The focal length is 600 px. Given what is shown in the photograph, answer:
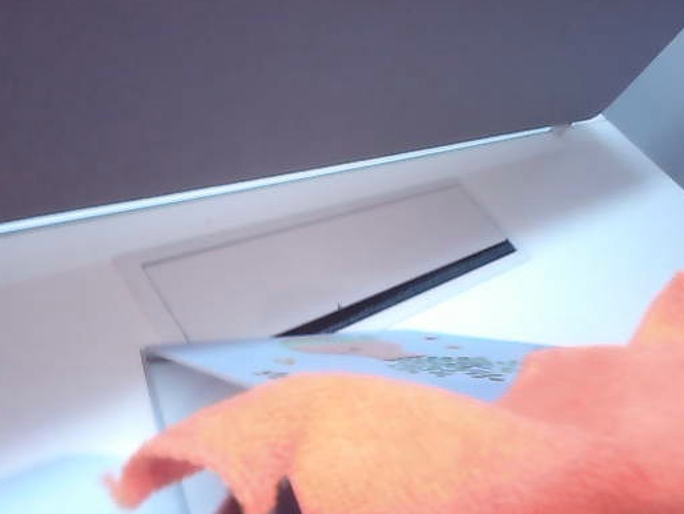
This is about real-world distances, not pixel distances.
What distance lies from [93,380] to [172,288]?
8.1 centimetres

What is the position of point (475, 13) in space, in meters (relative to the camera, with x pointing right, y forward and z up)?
(0.099, 0.453, 0.180)

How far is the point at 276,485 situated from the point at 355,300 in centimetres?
35.9

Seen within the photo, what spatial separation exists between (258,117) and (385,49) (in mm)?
102

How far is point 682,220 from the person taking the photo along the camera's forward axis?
86.9 cm

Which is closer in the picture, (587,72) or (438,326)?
(438,326)

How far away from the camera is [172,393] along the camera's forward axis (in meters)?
0.326

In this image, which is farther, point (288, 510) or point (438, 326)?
point (438, 326)

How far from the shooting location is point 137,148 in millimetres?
347

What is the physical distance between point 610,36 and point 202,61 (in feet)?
1.703

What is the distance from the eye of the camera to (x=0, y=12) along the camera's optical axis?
23.2 centimetres

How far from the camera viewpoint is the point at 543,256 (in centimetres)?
62.5

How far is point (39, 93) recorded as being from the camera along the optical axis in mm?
274

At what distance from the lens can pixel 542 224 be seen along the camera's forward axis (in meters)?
0.667

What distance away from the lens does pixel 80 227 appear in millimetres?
375

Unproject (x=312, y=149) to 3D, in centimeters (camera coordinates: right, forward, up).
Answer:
(-2.4, 47.3, 8.4)

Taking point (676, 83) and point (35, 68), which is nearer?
point (35, 68)
